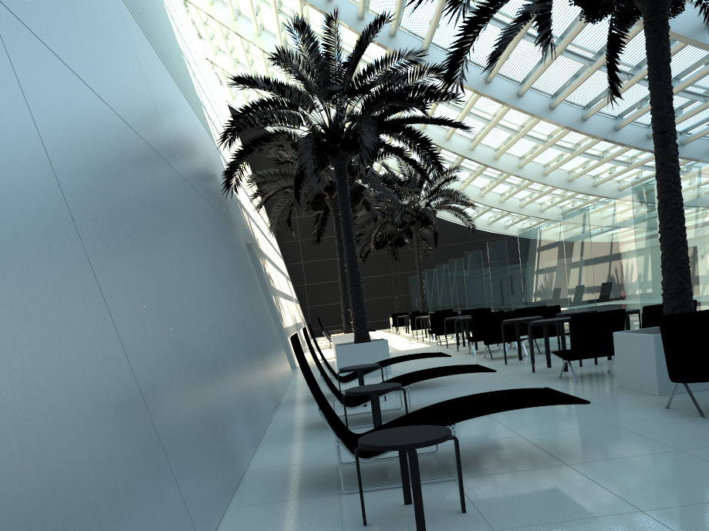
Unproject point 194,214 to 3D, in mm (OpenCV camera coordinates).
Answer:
(-1996, -615, 8577)

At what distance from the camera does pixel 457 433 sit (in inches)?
245

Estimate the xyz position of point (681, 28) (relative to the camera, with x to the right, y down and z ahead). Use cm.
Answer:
(608, -431, 1358)

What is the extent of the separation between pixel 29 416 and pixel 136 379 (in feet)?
4.51

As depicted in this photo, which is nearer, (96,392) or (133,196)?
(96,392)

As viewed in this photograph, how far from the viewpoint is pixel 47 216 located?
132 inches

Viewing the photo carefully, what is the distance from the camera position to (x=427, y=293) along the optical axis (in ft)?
97.6

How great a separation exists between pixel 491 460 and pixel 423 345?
14606 millimetres

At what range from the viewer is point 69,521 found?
227 centimetres

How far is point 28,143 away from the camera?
3.51 metres

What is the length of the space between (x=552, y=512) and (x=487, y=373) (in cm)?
723

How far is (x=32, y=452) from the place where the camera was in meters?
2.23

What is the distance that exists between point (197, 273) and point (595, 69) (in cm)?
1276

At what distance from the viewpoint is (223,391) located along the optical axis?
6043 millimetres

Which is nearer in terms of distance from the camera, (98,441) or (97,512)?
(97,512)

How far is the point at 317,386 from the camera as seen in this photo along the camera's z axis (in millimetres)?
5339

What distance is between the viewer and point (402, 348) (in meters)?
19.4

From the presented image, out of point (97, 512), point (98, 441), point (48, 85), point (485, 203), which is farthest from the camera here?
point (485, 203)

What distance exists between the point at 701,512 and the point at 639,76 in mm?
14751

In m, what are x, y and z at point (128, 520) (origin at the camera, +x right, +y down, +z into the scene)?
(-0.99, 1.10, 2.77)

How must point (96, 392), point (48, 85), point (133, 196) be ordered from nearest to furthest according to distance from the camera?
point (96, 392), point (48, 85), point (133, 196)

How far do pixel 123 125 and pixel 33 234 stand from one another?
3.37 metres

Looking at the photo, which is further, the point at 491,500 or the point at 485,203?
the point at 485,203
